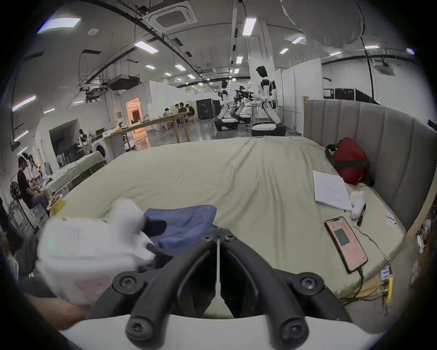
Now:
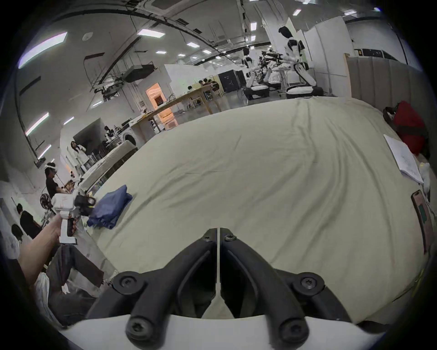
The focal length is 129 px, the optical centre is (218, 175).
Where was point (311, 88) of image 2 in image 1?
[274, 125]
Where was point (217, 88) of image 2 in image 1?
[192, 114]
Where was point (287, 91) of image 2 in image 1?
[252, 127]
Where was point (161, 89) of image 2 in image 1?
[141, 104]
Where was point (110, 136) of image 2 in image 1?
[82, 141]
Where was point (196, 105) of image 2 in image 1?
[169, 127]
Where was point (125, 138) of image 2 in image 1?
[96, 148]
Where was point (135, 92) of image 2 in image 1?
[115, 101]
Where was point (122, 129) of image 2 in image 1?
[95, 139]
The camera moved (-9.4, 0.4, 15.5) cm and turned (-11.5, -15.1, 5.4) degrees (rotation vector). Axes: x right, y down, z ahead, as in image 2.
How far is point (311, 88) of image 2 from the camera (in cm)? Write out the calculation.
Same point in image 1: (274, 125)
Lens distortion: too large to triangulate
Estimated depth ≈ 149.5 cm
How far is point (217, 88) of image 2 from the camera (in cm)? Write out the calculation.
Same point in image 1: (192, 114)
Lens distortion: too large to triangulate
Estimated depth ≈ 587.0 cm
